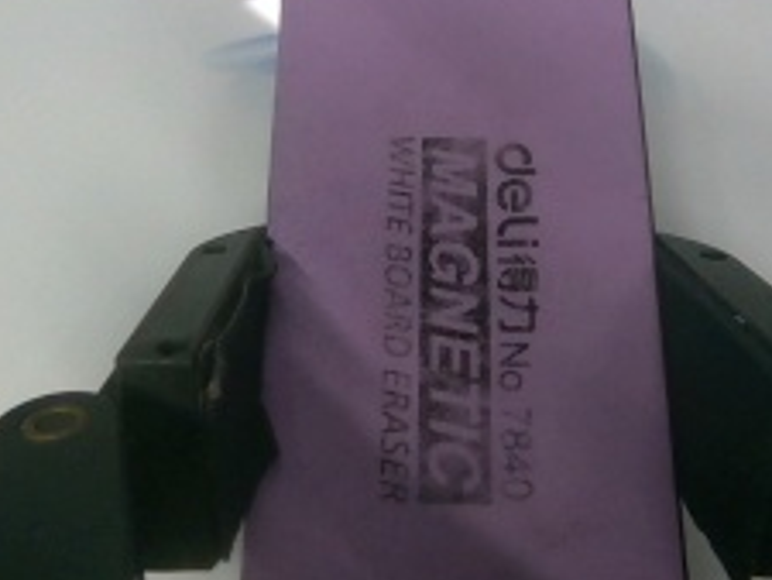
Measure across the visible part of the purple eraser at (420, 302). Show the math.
Real size ≈ 4.3 cm
Edge pixels: (272, 302), (653, 302)
Size in the image = 653 - 272 = 381 px
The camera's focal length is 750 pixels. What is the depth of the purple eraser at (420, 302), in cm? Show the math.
Distance = focal length × real size / size in the image = 750 × 4.3 / 381 = 8.5 cm
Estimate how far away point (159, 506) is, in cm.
7.2
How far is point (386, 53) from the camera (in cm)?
9.1
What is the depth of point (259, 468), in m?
0.081
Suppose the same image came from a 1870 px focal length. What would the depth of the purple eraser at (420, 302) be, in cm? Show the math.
Distance = focal length × real size / size in the image = 1870 × 4.3 / 381 = 21.1 cm
